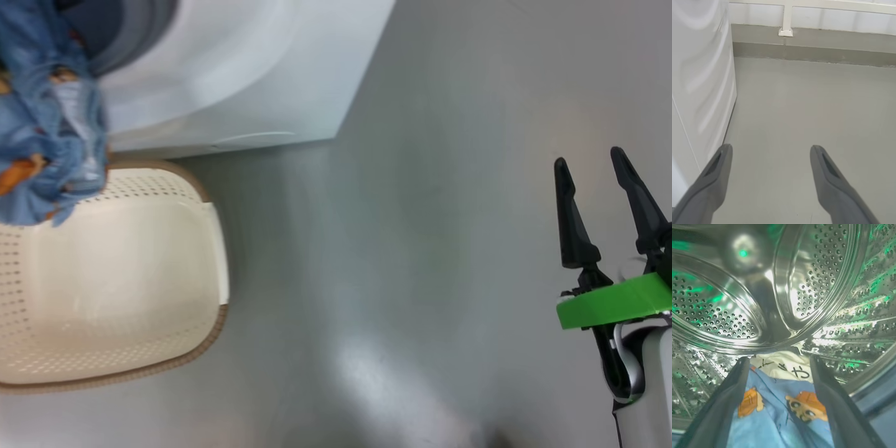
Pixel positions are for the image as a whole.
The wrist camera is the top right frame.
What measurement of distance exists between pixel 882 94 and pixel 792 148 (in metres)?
0.444

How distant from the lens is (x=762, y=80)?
30.83 inches

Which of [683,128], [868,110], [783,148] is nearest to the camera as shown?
[683,128]

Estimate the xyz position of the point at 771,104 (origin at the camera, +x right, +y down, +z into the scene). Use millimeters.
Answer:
(-43, -27, 681)

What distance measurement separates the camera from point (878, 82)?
831 mm

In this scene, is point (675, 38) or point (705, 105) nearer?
point (675, 38)

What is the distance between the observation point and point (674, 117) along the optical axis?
0.261 metres

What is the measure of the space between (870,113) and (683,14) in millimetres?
616

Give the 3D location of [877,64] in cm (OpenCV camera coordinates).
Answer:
(41.2, -21.4, 92.0)

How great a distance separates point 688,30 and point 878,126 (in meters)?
0.587

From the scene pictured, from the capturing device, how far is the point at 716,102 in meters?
0.446

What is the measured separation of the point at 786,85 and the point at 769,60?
206 mm

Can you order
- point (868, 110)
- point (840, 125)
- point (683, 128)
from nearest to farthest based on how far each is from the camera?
1. point (683, 128)
2. point (840, 125)
3. point (868, 110)

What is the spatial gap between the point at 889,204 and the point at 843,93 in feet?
1.367

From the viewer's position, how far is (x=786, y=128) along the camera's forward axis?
0.605m

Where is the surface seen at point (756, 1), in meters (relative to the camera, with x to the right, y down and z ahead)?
(-0.112, -0.453, 0.807)

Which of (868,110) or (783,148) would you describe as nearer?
(783,148)

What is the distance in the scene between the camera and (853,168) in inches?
20.23

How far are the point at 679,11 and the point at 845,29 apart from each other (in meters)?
0.959

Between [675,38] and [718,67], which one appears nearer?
[675,38]

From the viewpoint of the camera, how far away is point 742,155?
0.517m

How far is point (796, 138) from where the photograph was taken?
1.893 ft

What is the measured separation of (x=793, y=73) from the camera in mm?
833
